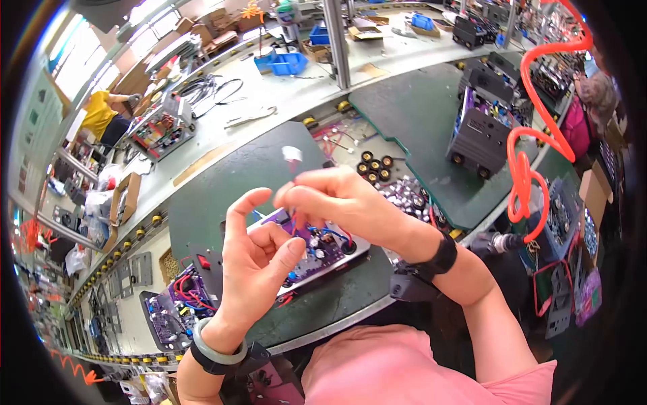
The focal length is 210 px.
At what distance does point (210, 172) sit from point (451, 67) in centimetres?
114.6

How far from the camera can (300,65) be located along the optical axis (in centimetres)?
77.7

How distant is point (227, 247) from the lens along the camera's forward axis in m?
0.174

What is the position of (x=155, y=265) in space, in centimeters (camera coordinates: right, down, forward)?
(-71.7, 29.4, 64.6)

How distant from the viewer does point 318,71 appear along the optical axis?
760 millimetres

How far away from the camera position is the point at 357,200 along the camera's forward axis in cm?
18.1

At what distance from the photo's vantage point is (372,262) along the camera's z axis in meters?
0.440

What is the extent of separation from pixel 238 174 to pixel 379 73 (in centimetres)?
65.3

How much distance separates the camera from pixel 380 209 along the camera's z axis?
182 millimetres

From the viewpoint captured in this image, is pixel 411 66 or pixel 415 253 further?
pixel 411 66

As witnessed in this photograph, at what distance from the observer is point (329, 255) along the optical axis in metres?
0.319

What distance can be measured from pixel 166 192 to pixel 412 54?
49.91 inches

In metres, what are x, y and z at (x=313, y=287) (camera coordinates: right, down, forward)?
(-0.015, 0.195, 0.416)

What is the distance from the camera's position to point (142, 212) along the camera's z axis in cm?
66.2

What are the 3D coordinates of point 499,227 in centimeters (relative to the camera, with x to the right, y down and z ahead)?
(51.6, 8.7, 42.3)

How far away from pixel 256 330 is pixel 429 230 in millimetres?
467

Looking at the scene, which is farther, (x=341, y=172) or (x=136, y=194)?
(x=136, y=194)

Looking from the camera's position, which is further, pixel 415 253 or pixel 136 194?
pixel 136 194

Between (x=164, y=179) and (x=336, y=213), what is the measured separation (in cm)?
86.6

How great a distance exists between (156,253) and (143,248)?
0.088 meters

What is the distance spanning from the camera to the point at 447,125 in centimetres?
54.7
